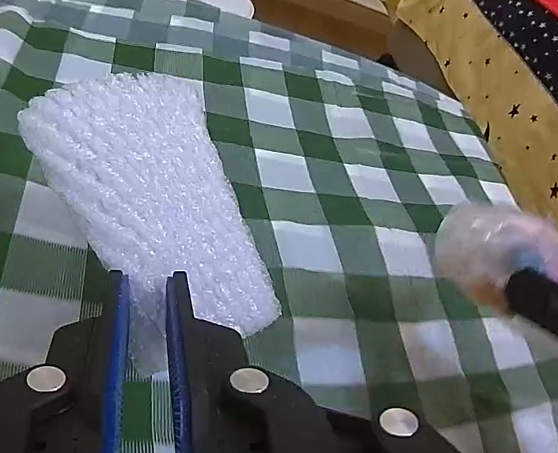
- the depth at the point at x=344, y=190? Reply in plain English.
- Along the camera's viewing axis, the point at x=344, y=190 is 28.7 cm out.
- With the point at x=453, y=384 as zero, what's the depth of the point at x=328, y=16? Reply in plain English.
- The camera's distance to the point at x=328, y=16 is greater than its distance to the point at x=453, y=384 by 119.0 cm.
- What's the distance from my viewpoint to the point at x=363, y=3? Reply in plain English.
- The distance between the camera and the point at x=363, y=3 comes out to 142.0 cm.
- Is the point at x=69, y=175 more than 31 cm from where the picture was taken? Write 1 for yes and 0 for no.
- 0
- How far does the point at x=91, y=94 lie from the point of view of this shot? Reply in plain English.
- The range from the camera to the point at x=91, y=94 is 13.8 cm.
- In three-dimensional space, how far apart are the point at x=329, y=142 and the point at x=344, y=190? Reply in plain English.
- As the crow flies, the point at x=329, y=142 to the point at x=344, y=190 is 4.4 cm.
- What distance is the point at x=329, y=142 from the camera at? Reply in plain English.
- The point at x=329, y=142 is at a depth of 31.6 cm.
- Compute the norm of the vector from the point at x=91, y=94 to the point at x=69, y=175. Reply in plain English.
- The direct distance between the point at x=91, y=94 and the point at x=69, y=175 works out to 2.9 cm.
